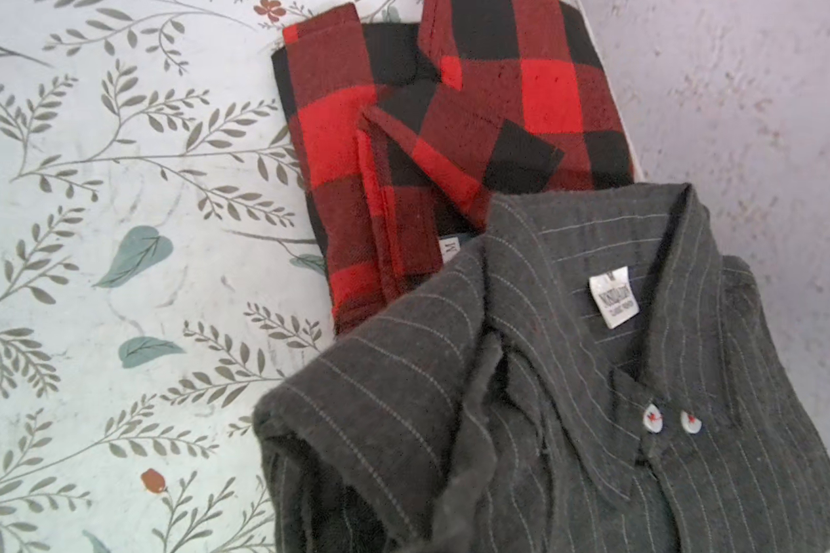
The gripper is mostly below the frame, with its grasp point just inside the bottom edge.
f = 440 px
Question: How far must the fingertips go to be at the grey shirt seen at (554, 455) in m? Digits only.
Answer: 0.061

